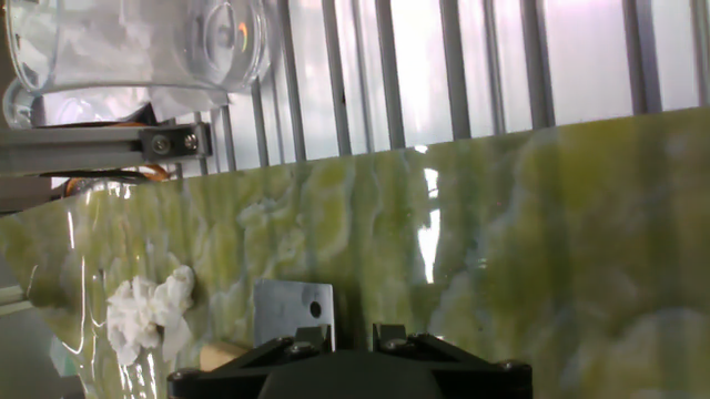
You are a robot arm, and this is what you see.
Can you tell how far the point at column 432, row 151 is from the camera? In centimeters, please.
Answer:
It's 25.5 cm away.
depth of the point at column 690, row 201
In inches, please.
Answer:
The camera is 7.1 in from the point at column 690, row 201.
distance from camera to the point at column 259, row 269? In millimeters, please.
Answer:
The camera is 365 mm from the point at column 259, row 269.
